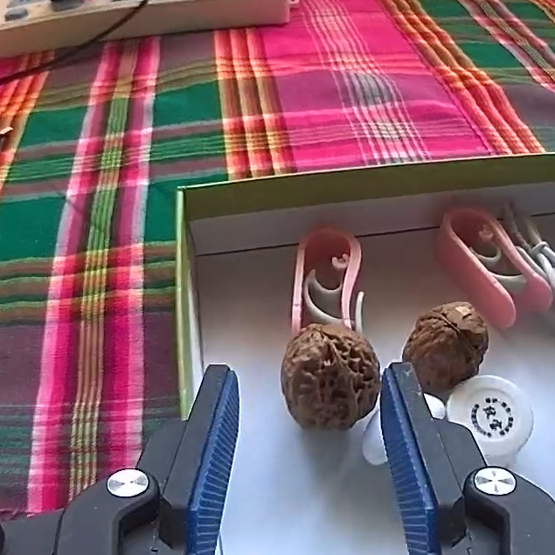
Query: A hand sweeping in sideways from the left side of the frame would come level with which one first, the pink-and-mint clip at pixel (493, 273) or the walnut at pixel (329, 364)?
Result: The walnut
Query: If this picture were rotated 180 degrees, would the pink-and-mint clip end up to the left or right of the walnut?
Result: Left
